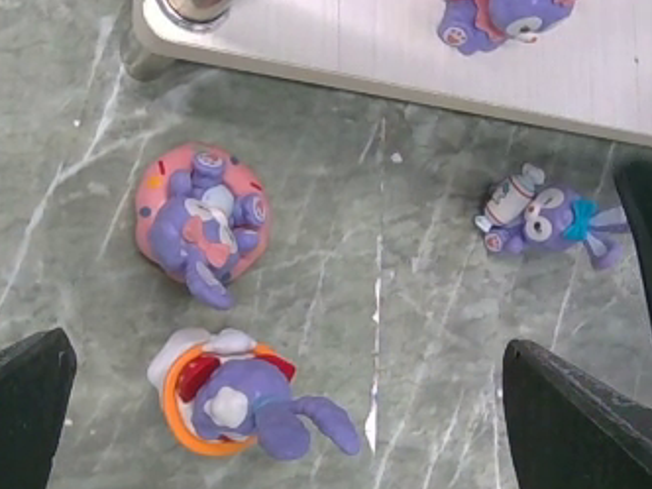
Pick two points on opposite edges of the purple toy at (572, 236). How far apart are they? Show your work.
Real size ~ 7.3 cm
Edges: (489, 197), (617, 258)
Size in the image = sqrt((617 - 489)**2 + (258 - 197)**2) = 142 px
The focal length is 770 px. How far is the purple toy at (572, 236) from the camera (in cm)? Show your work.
Depth = focal length * real size / size in the image = 770 * 7.3 / 142 = 39.6 cm
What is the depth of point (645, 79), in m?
0.412
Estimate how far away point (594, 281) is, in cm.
47.0
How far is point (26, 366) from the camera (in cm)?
12.9
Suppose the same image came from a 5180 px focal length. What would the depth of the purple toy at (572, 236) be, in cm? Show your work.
Depth = focal length * real size / size in the image = 5180 * 7.3 / 142 = 266.3 cm
